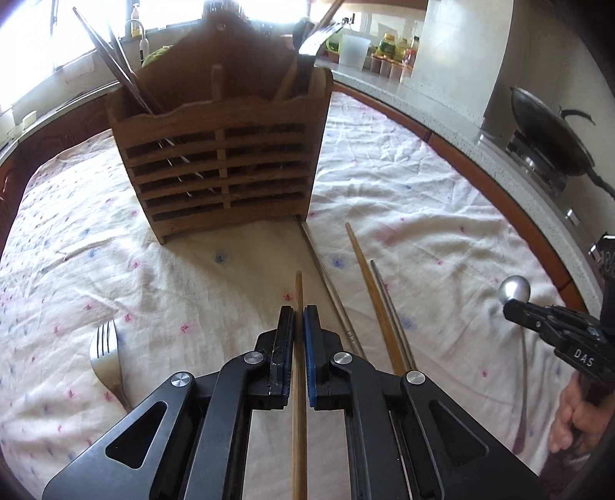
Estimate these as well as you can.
Q: how far away is the point at 324,439 from the point at 414,414
Answer in inches.
A: Approximately 3.7 inches.
Q: Find the difference in distance from the camera, the point at 344,246 versus the point at 132,380. Answer in inches.
A: Approximately 3.7 inches.
Q: What's the distance from my viewpoint to the point at 364,229 (inches)?
A: About 8.8 inches from the camera.
Q: How much further away from here is the point at 376,204 than the point at 414,414 (inches)?
A: The gap is 7.9 inches.
Q: How far is the point at 344,246 from the point at 376,204 (inches)?
A: That's roughly 3.1 inches.
Q: Quick check: how far is the point at 439,354 from the point at 132,380 (inches)?
A: About 9.0 inches.
Q: Camera-to-point at 324,439 range (inches)?
A: Approximately 4.4 inches.
